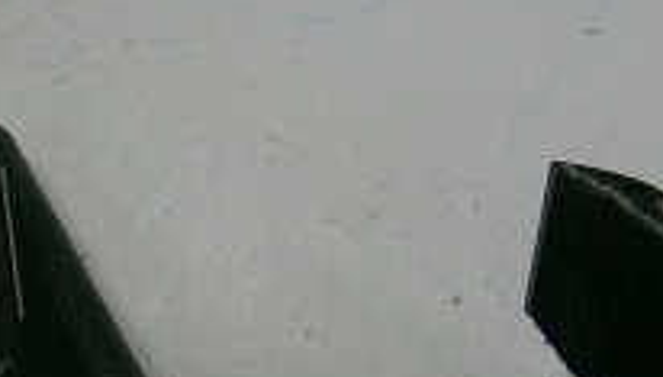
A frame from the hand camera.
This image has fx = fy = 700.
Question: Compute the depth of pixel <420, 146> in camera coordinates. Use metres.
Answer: 0.221

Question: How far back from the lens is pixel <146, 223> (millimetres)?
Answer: 194

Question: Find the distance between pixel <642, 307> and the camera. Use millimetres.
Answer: 91

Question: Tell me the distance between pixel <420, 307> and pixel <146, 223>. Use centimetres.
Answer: 7.8

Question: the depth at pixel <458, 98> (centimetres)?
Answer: 23.9

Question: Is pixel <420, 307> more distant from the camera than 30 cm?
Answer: nope

